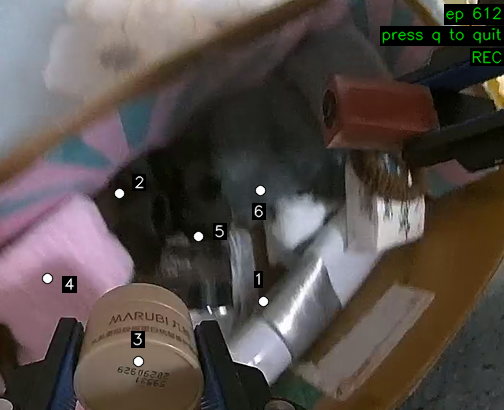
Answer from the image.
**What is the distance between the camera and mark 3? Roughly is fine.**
It's 0.10 meters away.

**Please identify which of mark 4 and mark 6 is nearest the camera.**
Mark 4 is nearer.

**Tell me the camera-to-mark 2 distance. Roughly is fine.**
Its depth is about 0.22 meters.

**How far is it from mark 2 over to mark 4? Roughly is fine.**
My estimate is 0.07 meters.

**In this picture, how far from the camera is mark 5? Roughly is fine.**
Its depth is about 0.22 meters.

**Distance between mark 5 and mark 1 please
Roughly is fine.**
Straight line: 0.05 meters.

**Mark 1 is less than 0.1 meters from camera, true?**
no

